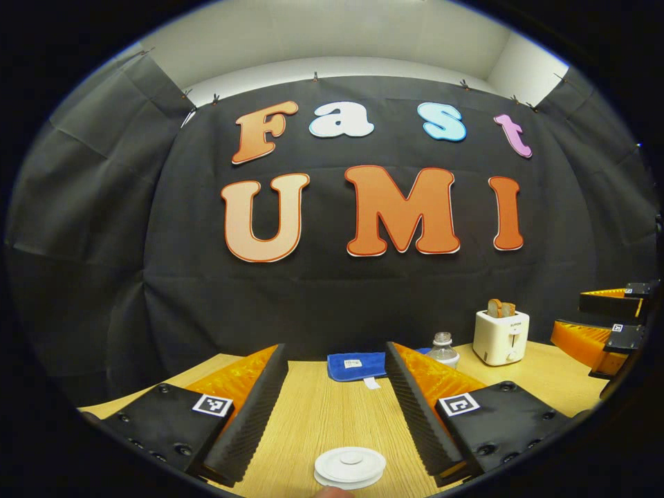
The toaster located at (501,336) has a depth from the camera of 40 cm.
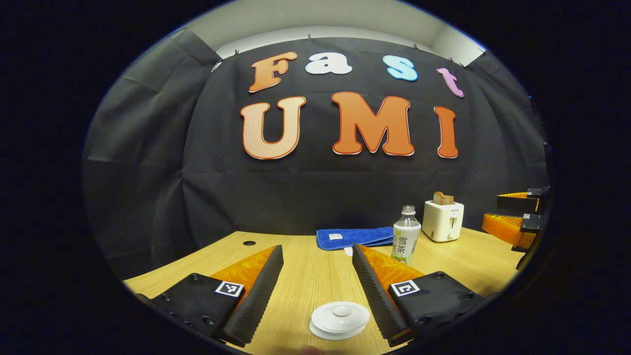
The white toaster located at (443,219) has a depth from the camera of 40 cm.
